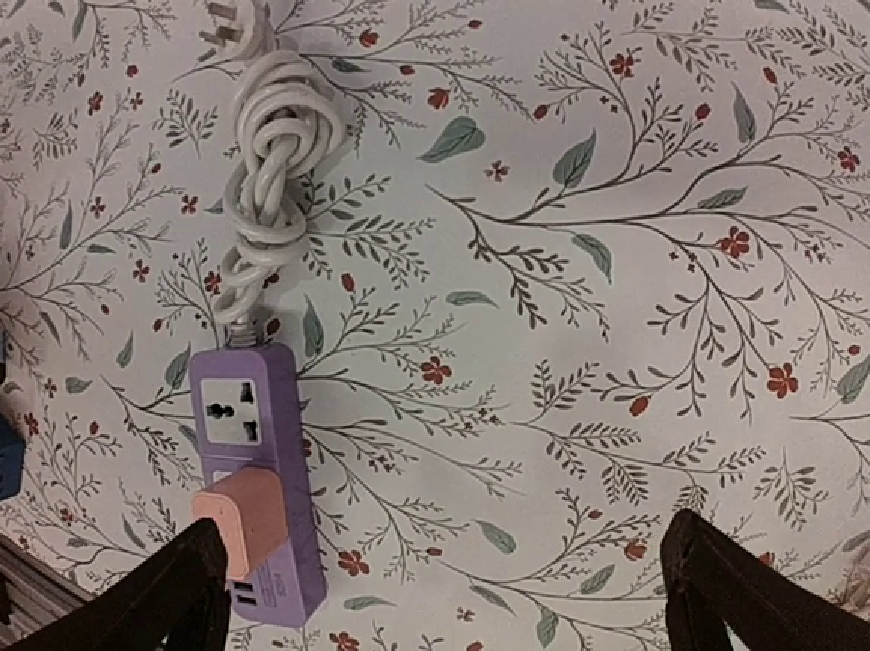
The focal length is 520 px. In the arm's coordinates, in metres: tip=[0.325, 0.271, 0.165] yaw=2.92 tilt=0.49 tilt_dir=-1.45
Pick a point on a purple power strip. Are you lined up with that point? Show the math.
Purple power strip: at (282, 591)
Going straight down, the gripper lands at: (498, 404)
Gap right in the image: about -0.111 m
Gap up in the image: about -0.104 m
Image right, in the arm's axes = (cos(yaw), sin(yaw)) = (cos(2.92), sin(2.92)) = (-0.976, 0.220)
Image up, in the arm's axes = (-sin(yaw), cos(yaw)) = (-0.220, -0.976)
Move = gap right * image right + gap up * image up = -0.111 * (-0.976, 0.220) + (-0.104) * (-0.220, -0.976) = (0.131, 0.077) m
Target = tip + move = (0.325, 0.271) + (0.131, 0.077) = (0.456, 0.348) m
Length of the move = sqrt(0.131^2 + 0.077^2) = 0.152 m
Lined up (within 0.02 m)? 0.152 >= 0.02, so no
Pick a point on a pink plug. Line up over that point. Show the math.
Pink plug: at (243, 504)
Going straight down, the gripper lands at: (498, 404)
Gap right in the image: about -0.103 m
Gap up in the image: about -0.036 m
Image right, in the arm's axes = (cos(yaw), sin(yaw)) = (cos(2.92), sin(2.92)) = (-0.976, 0.220)
Image up, in the arm's axes = (-sin(yaw), cos(yaw)) = (-0.220, -0.976)
Move = gap right * image right + gap up * image up = -0.103 * (-0.976, 0.220) + (-0.036) * (-0.220, -0.976) = (0.108, 0.012) m
Target = tip + move = (0.325, 0.271) + (0.108, 0.012) = (0.433, 0.283) m
Length of the move = sqrt(0.108^2 + 0.012^2) = 0.109 m
Already lined up (within 0.02 m)? 0.109 >= 0.02, so no
